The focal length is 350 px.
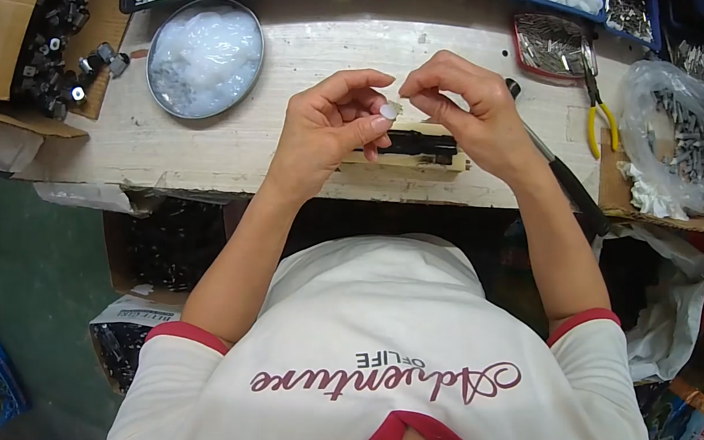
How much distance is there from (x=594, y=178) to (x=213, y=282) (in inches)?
17.94

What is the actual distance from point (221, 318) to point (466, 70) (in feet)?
0.975

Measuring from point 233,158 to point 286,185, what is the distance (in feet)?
0.480

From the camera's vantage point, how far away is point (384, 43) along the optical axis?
351 mm

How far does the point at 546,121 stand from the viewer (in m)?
0.362

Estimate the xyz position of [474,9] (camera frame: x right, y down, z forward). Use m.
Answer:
(0.150, -0.242, 0.343)

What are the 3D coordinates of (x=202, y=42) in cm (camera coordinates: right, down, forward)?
(-15.9, -19.1, 32.1)

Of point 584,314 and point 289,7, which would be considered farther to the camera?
point 289,7

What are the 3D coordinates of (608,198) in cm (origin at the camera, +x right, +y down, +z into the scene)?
(33.8, -2.1, 37.1)

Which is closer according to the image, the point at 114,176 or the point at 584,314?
the point at 584,314

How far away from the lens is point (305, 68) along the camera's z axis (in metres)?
0.356

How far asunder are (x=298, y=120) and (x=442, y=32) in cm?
22.2

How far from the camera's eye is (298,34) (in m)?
0.347

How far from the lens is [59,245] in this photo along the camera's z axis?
107.2cm

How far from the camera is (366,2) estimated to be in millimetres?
342

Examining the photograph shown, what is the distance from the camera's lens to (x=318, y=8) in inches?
13.59

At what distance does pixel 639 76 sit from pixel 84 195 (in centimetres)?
73.1

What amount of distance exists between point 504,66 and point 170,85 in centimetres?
38.9

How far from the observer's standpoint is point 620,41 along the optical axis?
33.9cm

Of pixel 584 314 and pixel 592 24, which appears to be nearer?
pixel 584 314

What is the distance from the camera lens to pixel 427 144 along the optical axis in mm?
345
